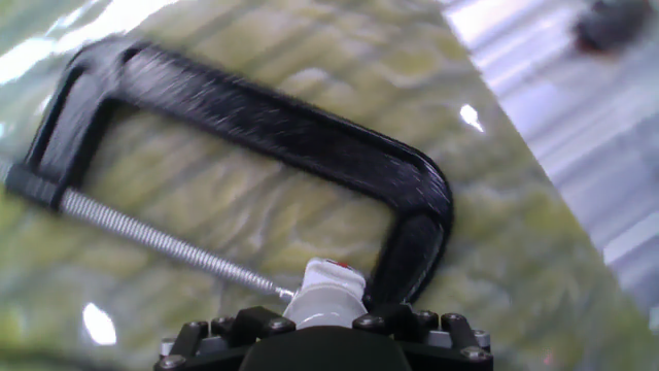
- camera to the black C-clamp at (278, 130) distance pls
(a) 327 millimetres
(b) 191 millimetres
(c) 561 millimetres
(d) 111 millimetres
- (a)
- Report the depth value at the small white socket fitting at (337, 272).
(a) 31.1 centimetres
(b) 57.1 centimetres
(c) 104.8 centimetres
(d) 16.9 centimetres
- (a)
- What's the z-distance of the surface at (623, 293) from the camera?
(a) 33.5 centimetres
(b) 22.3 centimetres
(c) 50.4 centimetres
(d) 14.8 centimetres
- (a)
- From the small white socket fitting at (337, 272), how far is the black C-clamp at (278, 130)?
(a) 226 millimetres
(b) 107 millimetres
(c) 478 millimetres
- (b)
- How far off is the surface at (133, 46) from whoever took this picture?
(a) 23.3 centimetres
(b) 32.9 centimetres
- (b)
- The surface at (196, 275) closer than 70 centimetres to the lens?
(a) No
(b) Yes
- (b)
